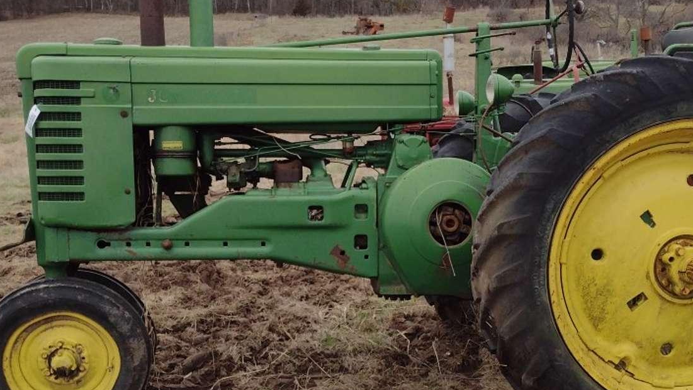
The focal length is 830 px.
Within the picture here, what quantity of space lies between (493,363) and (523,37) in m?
28.7

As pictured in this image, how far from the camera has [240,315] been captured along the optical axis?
4.91 metres

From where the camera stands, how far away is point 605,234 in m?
2.69

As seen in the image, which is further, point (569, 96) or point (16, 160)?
point (16, 160)

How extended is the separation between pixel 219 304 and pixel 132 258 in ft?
5.87

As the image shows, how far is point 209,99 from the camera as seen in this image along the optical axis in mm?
3396

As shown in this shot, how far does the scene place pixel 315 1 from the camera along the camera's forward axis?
5503 cm

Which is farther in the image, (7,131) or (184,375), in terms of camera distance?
(7,131)

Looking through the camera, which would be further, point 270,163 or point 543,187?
point 270,163

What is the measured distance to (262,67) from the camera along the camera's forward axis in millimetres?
3412

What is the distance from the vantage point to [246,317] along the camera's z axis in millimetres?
4872

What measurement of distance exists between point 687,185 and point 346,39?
2024mm

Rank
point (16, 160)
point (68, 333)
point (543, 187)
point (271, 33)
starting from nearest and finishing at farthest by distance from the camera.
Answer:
point (543, 187) < point (68, 333) < point (16, 160) < point (271, 33)

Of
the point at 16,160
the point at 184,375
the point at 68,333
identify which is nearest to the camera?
the point at 68,333

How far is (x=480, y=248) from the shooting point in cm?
260

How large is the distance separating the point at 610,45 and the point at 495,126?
21.5 metres

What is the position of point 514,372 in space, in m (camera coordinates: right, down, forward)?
(0.53, 0.56, 2.56)

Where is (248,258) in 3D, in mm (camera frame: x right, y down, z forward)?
(-394, 260, 3379)

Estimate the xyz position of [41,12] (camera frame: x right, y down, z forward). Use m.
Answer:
(-20.37, -12.20, 58.27)

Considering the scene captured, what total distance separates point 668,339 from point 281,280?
3.42 meters

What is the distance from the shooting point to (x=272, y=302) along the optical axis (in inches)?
203

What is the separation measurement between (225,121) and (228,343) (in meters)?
1.47

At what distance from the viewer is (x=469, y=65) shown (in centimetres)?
2841
